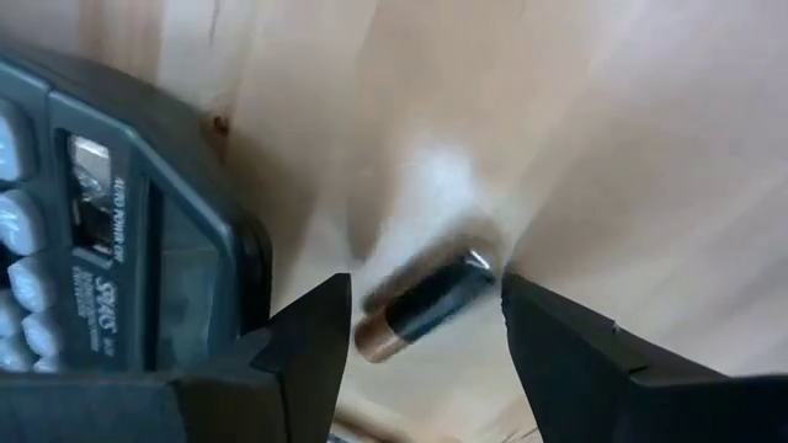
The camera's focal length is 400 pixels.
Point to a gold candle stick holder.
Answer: not found
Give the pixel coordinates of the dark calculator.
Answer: (x=85, y=222)
